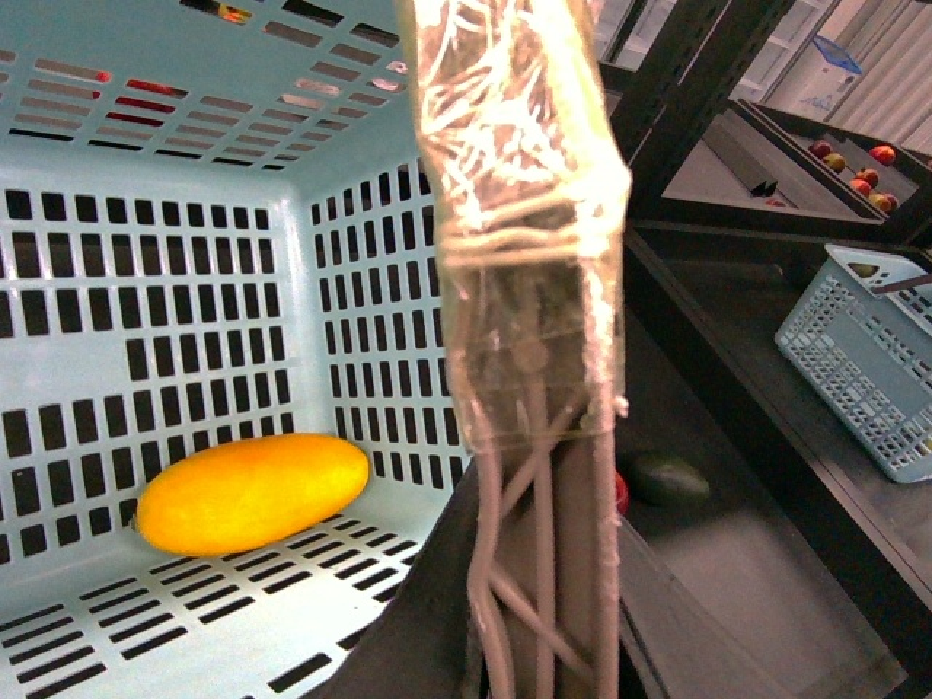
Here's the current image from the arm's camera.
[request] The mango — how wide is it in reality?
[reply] about 57 millimetres
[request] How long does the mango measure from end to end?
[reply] about 120 millimetres
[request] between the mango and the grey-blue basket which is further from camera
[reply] the grey-blue basket
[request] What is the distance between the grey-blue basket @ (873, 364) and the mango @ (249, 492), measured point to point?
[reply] about 1044 millimetres
